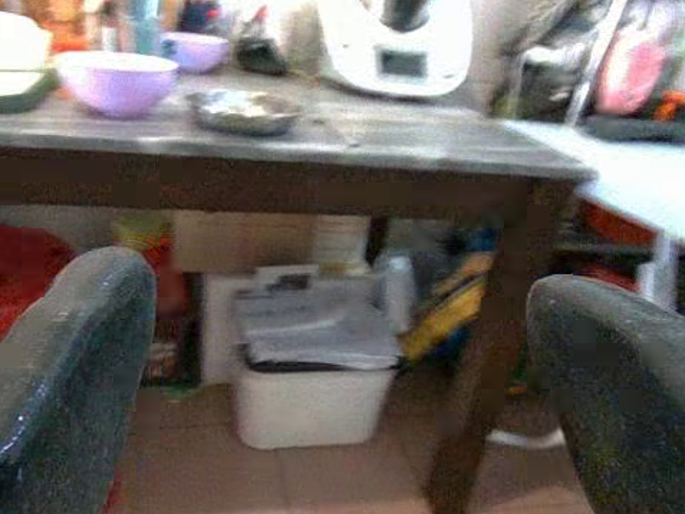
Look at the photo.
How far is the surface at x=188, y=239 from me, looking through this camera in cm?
About 116.7 cm

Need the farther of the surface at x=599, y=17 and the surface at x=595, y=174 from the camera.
The surface at x=599, y=17

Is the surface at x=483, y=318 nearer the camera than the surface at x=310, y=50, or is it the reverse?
The surface at x=483, y=318

